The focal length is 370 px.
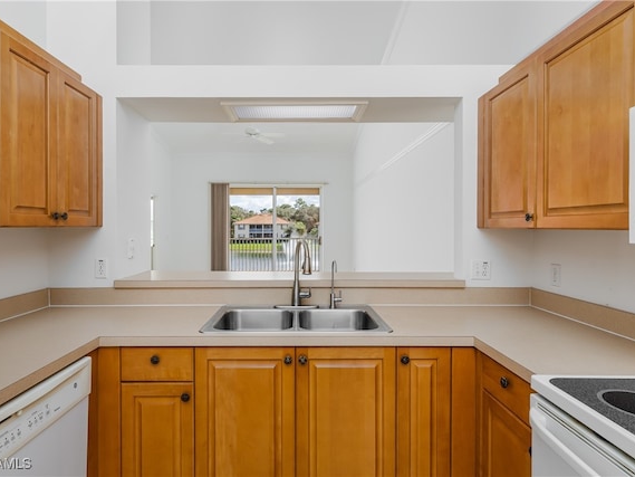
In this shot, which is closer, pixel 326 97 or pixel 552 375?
pixel 552 375

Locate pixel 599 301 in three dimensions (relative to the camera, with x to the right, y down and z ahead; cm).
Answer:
(122, 27, 161)

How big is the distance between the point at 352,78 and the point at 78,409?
1951 mm

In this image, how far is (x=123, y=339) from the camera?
4.85 feet

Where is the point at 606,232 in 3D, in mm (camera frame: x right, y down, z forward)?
(1204, -23, 1559)

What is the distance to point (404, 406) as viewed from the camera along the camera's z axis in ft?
5.00

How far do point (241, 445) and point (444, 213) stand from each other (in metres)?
1.96

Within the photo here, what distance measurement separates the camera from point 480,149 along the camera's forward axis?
2.00 metres

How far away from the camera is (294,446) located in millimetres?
1511

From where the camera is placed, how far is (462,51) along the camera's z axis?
255 centimetres

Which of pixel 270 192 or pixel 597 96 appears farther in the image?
pixel 270 192

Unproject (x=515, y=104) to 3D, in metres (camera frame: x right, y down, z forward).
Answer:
(0.88, -0.60, 1.66)

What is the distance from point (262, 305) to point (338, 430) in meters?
0.80

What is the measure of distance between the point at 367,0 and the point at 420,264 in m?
2.31

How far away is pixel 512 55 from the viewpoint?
6.76 ft

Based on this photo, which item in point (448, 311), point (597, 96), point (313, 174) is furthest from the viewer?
point (313, 174)

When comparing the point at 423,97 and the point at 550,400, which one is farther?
the point at 423,97

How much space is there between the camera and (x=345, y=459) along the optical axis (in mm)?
1514

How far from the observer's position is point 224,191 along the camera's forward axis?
7.18 metres

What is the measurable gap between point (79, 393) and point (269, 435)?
2.39 ft

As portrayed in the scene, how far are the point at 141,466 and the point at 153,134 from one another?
17.5ft

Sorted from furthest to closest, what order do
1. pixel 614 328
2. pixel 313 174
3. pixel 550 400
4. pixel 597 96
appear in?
pixel 313 174
pixel 614 328
pixel 597 96
pixel 550 400

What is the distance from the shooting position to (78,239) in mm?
2040
